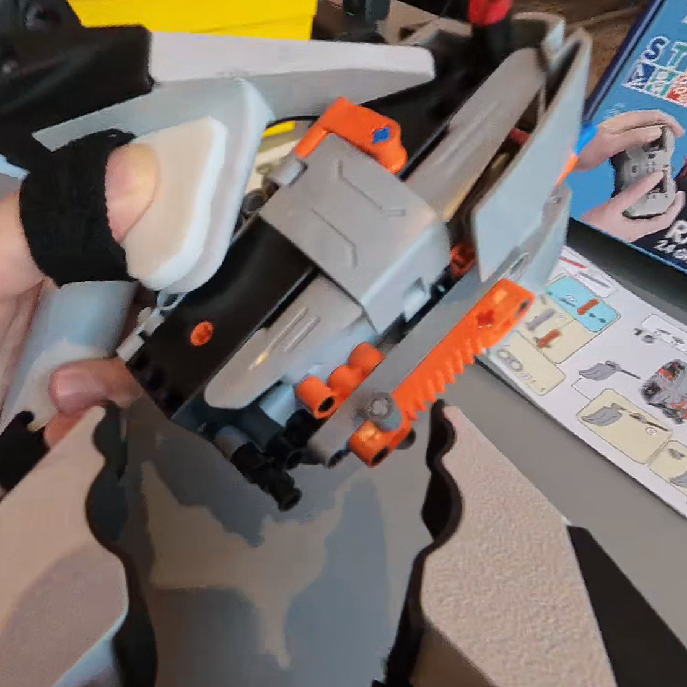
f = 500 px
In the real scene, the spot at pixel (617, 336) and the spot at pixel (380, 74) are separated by 9.4 inches, point to point.
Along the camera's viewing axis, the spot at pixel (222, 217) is 4.9 inches out.
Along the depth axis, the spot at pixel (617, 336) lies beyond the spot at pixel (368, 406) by 7.6 inches.
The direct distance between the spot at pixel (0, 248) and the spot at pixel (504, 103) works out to 4.6 inches.
